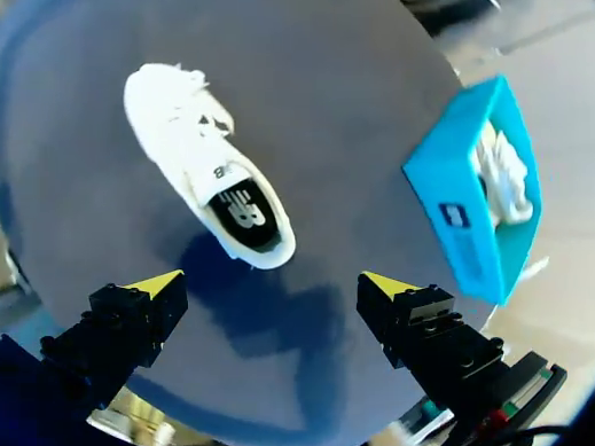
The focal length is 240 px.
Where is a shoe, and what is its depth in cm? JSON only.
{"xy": [181, 126], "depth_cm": 22.6}
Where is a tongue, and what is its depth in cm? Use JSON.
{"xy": [219, 178], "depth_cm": 20.5}
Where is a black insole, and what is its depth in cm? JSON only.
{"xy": [242, 209], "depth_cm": 27.9}
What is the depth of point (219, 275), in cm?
31.0
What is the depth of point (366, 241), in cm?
35.3
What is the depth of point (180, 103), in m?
0.230
